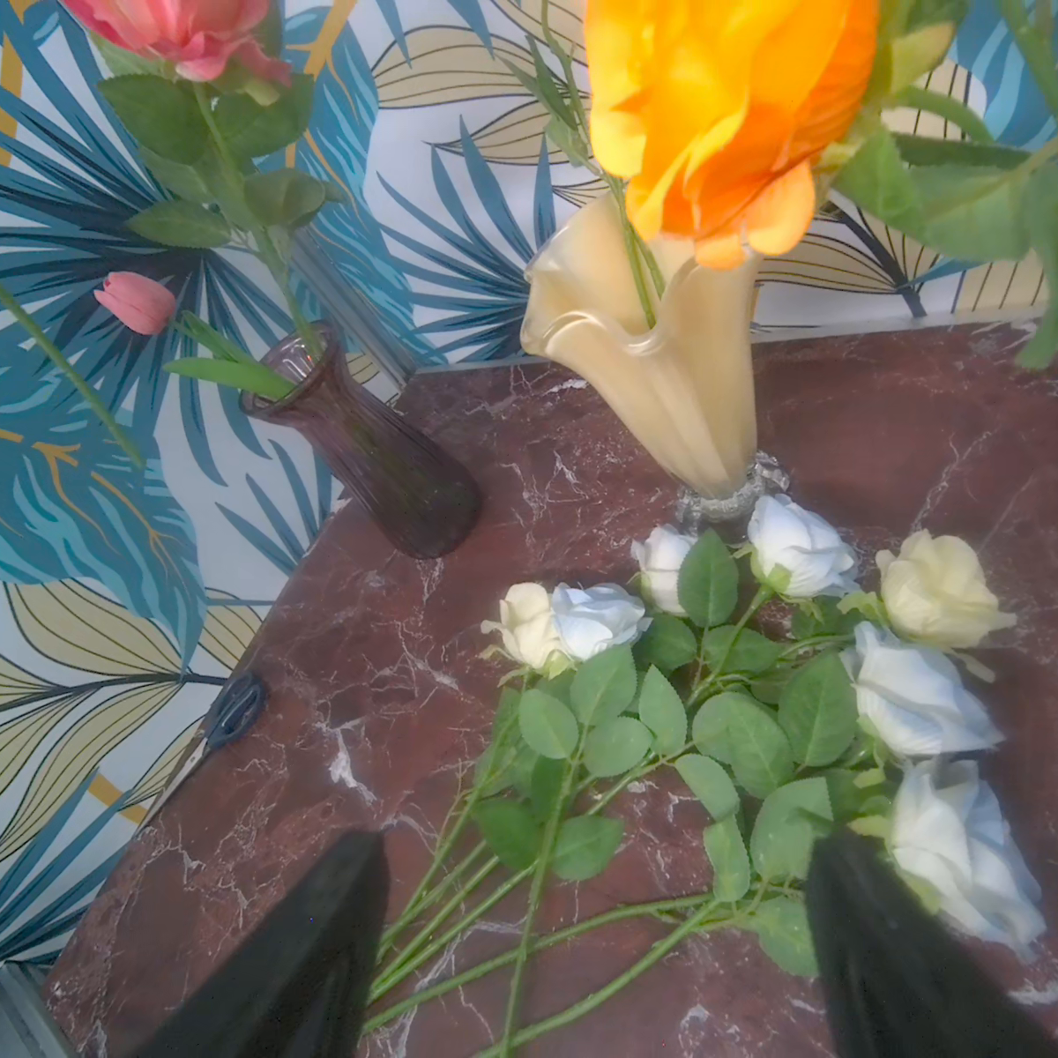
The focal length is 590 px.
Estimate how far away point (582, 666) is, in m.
0.40
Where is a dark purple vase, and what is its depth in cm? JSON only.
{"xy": [420, 494], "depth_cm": 56.8}
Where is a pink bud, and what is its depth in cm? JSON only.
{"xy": [138, 299], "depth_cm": 43.2}
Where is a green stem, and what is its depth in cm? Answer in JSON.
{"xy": [103, 413], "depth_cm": 56.8}
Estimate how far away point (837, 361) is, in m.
0.52
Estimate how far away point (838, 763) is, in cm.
33.6
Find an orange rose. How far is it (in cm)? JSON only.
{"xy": [726, 82], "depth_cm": 10.5}
